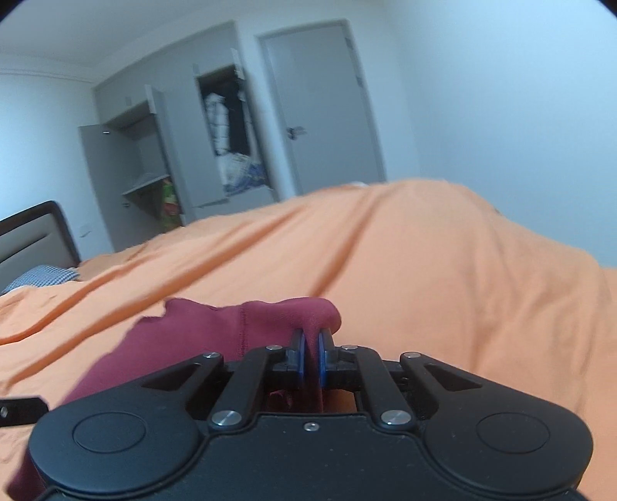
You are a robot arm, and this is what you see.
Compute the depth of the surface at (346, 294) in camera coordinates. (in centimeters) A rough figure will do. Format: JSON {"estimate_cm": 34}
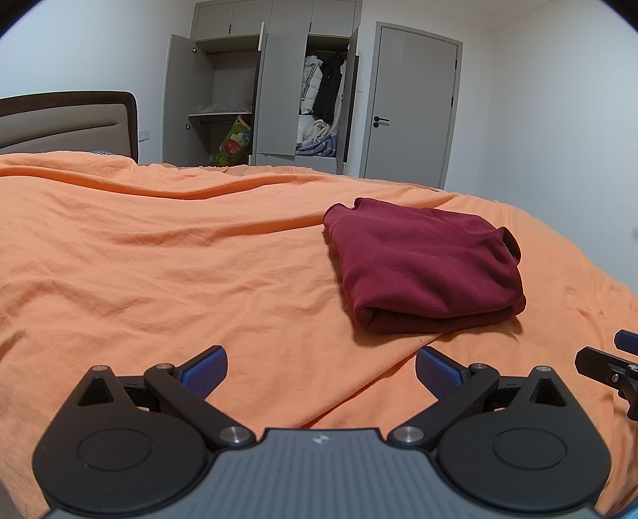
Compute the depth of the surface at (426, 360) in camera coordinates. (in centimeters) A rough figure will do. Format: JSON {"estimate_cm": 13}
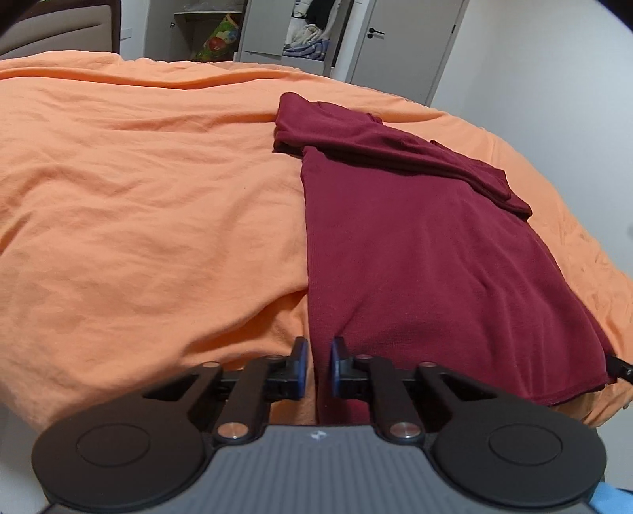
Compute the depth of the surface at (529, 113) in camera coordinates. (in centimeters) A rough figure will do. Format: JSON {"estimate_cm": 163}
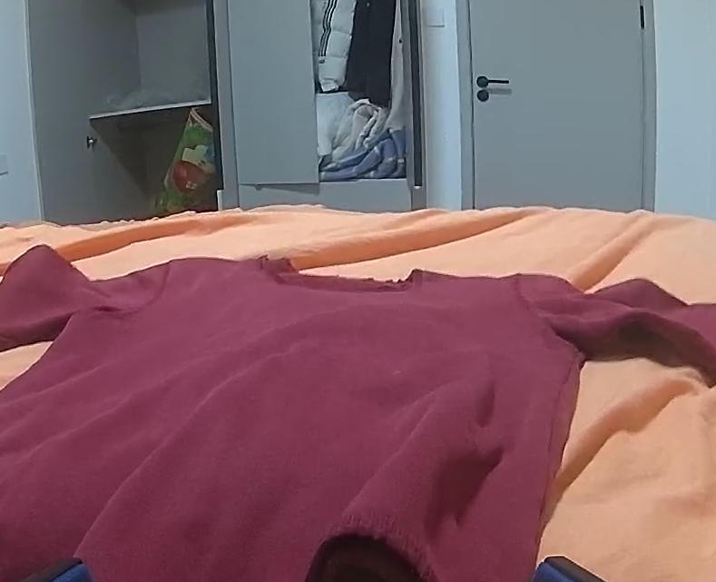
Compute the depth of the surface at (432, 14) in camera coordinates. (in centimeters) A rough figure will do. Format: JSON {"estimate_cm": 301}
